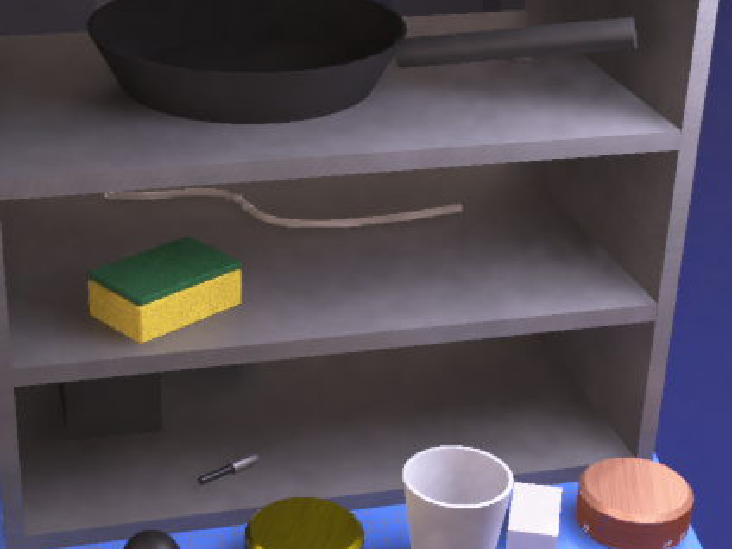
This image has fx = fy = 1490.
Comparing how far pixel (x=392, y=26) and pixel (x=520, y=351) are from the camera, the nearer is pixel (x=392, y=26).
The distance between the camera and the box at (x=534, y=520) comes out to 110.1cm.
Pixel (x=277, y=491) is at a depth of 113.6cm.
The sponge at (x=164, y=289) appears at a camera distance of 104.7cm.
